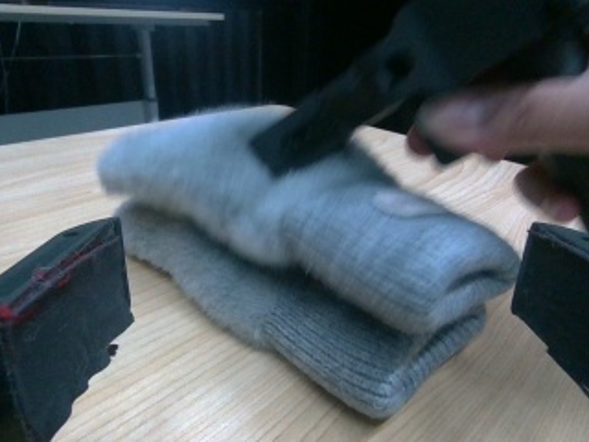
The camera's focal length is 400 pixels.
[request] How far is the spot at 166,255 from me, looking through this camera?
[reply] 22.4 cm.
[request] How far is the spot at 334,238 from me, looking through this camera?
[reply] 15.3 cm.
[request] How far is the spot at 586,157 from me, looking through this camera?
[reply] 13.6 cm.
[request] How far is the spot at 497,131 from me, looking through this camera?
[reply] 12.7 cm.
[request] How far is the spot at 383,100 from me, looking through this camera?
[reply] 12.7 cm.
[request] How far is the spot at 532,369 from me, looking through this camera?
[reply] 18.2 cm.
